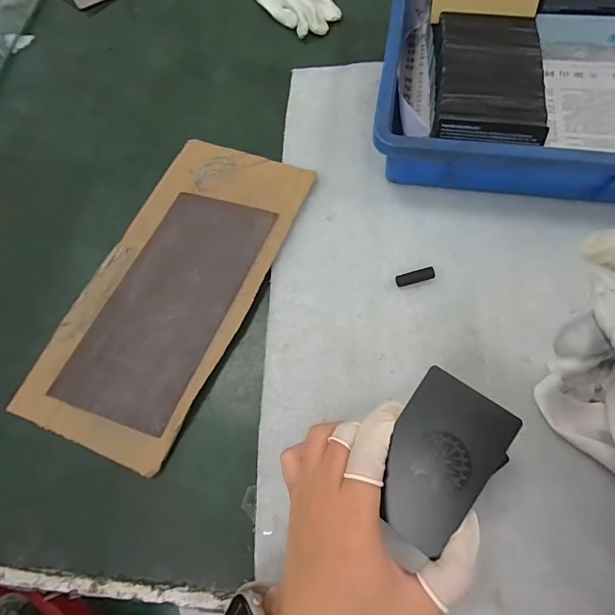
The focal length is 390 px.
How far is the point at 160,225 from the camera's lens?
14.07 inches

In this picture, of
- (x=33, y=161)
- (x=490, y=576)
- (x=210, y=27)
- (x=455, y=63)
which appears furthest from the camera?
(x=210, y=27)

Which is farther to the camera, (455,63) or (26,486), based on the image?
(455,63)

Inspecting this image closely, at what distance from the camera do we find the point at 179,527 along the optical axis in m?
0.276

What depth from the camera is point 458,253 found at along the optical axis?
1.068 ft

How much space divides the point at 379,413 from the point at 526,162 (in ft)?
0.707

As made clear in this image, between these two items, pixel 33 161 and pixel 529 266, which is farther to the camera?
pixel 33 161

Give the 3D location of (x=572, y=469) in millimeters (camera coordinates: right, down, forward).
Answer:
(179, 109, 260)

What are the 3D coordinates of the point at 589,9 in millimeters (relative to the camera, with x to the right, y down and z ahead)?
(273, -288, 359)

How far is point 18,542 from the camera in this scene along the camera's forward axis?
0.908ft

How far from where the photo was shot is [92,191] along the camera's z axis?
38.9 centimetres

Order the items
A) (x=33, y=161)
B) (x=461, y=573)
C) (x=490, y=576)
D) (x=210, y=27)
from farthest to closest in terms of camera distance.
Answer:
1. (x=210, y=27)
2. (x=33, y=161)
3. (x=490, y=576)
4. (x=461, y=573)

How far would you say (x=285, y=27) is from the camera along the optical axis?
441 mm

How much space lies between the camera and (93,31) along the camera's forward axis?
1.504 ft

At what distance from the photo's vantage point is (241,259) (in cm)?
33.6

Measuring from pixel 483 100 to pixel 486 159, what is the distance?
0.065 m

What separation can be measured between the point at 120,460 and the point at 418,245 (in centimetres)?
28.2

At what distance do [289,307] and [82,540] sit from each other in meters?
0.212

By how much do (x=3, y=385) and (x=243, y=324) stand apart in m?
0.198

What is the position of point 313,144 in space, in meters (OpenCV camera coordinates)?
(0.007, -0.158, 0.375)

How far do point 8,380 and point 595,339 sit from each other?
41.8cm

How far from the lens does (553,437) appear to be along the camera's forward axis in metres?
0.266
